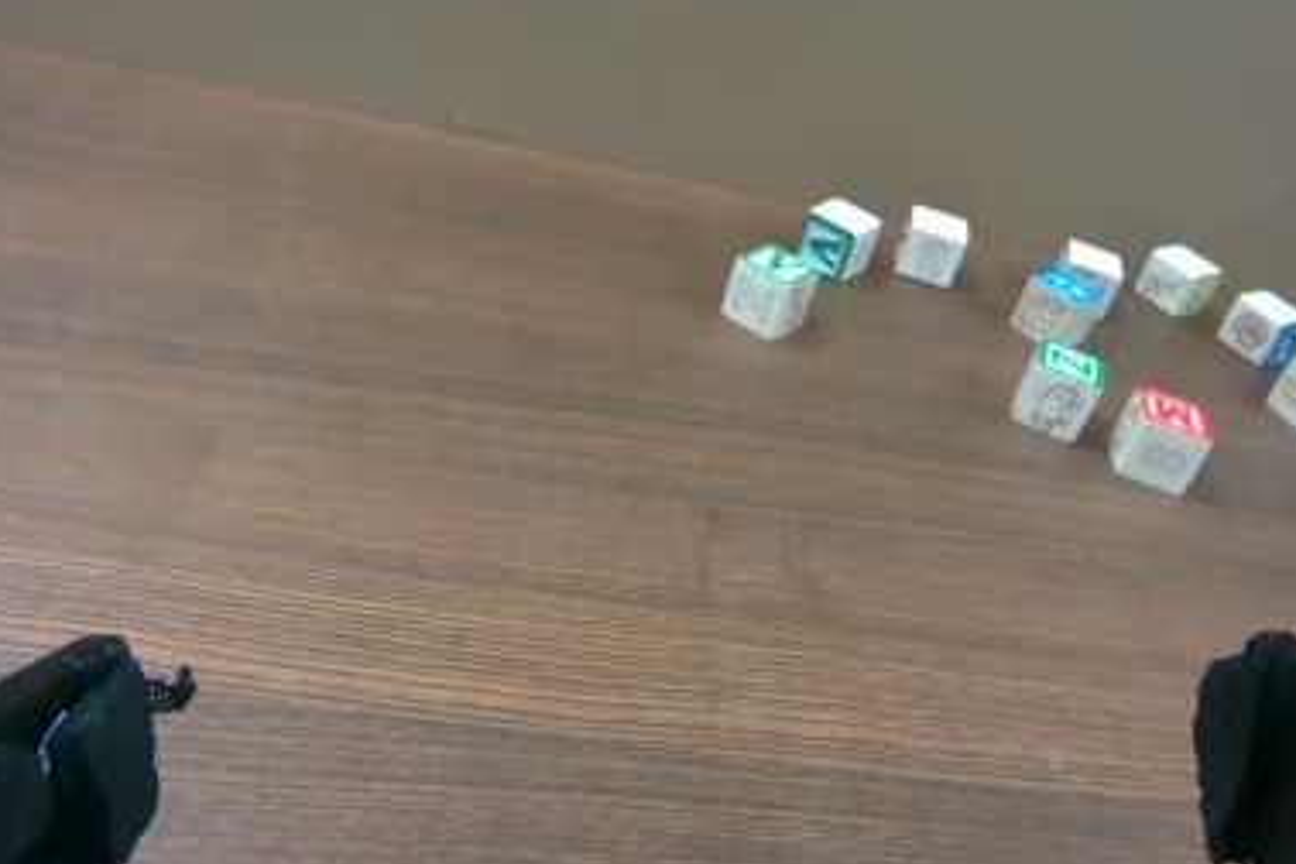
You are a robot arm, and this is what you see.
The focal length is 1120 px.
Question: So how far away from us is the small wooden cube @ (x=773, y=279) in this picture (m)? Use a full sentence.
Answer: The range from the camera to the small wooden cube @ (x=773, y=279) is 0.50 m.

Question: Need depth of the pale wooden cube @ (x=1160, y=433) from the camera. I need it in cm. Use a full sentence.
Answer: Relative to the camera, the pale wooden cube @ (x=1160, y=433) sits at a depth of 47 cm.

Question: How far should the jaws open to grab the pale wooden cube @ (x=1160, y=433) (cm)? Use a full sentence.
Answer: The width across the pale wooden cube @ (x=1160, y=433) works out to 4 cm.

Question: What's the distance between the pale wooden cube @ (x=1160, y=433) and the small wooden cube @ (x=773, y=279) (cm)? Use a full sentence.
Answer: The direct distance between the pale wooden cube @ (x=1160, y=433) and the small wooden cube @ (x=773, y=279) works out to 18 cm.

